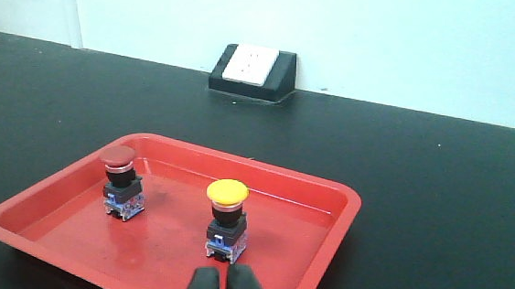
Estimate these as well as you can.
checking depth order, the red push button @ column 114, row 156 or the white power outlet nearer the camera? The red push button
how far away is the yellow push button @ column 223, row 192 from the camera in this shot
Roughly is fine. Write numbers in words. Sixteen inches
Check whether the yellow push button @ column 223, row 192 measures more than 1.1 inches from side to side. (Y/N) Y
